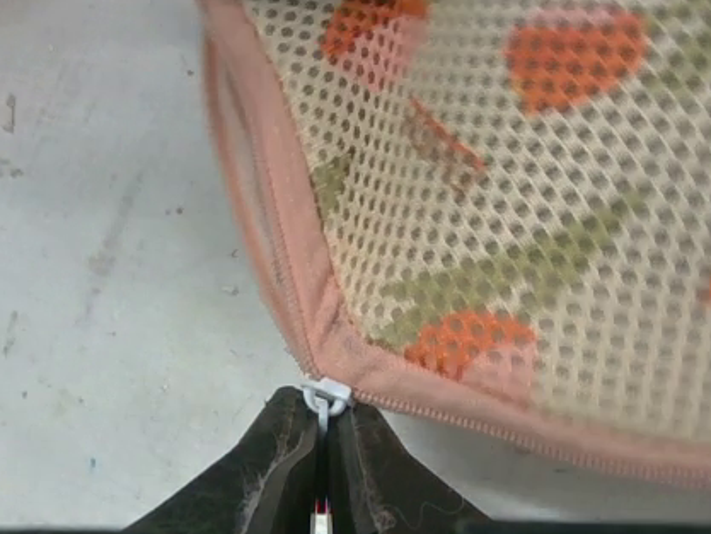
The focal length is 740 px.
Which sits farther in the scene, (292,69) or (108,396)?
(108,396)

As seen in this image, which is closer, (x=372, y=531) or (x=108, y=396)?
(x=372, y=531)

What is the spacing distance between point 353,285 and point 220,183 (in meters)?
0.102

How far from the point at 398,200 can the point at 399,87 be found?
0.022 meters

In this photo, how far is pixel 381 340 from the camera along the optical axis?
0.126 m

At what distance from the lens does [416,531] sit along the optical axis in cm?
7.7

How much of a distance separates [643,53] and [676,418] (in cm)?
6.1

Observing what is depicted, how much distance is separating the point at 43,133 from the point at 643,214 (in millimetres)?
201

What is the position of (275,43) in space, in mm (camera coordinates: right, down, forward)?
(-16, -43, 147)

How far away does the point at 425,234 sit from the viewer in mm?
130

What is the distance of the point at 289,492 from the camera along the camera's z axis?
0.098m

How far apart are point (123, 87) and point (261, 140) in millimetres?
125

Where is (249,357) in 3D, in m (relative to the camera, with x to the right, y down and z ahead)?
(-0.029, 0.025, 0.202)

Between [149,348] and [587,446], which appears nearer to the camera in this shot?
[587,446]

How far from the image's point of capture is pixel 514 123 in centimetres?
13.1

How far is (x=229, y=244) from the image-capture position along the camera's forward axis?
21.4cm

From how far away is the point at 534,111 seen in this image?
0.130 m

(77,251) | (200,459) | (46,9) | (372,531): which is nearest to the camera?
(372,531)

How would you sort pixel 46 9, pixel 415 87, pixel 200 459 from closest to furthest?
1. pixel 415 87
2. pixel 200 459
3. pixel 46 9

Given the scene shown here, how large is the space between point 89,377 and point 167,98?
90 mm

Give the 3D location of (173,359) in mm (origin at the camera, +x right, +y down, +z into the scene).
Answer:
(-52, 26, 209)

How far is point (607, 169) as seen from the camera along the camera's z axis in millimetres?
125

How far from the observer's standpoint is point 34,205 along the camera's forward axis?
242 millimetres
